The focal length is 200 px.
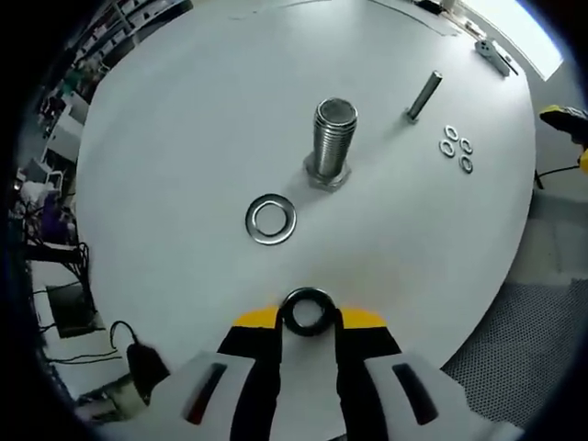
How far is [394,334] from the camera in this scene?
4.71 inches

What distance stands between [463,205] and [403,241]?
7.8cm

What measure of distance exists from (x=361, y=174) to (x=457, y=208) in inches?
3.80

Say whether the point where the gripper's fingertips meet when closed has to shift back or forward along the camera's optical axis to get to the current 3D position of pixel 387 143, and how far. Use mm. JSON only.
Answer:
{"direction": "forward", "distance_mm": 19}

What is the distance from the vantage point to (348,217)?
0.442 ft

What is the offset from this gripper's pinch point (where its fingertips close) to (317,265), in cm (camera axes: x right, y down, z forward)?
(1.1, -2.2, 0.6)

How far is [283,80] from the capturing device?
0.158m

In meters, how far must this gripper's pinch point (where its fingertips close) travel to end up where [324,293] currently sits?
0.016

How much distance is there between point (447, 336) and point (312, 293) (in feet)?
0.439

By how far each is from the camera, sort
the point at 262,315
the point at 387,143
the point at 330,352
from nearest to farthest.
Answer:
the point at 262,315 < the point at 330,352 < the point at 387,143

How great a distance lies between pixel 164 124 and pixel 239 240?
0.556 ft

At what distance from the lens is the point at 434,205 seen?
135 mm

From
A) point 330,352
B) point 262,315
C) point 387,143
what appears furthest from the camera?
point 387,143

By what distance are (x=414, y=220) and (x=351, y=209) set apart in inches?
2.05

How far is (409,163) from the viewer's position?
141 millimetres

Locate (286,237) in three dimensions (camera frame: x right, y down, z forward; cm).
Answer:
(-1.3, 1.0, 13.3)

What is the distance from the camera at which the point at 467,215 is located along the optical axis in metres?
0.132

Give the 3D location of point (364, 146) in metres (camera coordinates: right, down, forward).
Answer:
(0.047, -0.062, 0.143)

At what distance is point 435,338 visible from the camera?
4.59 inches

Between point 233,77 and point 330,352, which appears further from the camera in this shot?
point 233,77

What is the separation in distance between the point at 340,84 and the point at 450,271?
0.200 m

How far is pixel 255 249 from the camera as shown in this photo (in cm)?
13.3

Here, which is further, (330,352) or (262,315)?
(330,352)

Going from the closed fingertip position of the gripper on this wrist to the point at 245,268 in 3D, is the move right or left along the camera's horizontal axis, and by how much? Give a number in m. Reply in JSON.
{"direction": "left", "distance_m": 0.040}

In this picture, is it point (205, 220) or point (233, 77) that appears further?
point (233, 77)

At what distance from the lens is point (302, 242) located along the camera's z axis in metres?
0.133

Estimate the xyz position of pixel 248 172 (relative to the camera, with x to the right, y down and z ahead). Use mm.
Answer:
(-44, -39, 142)
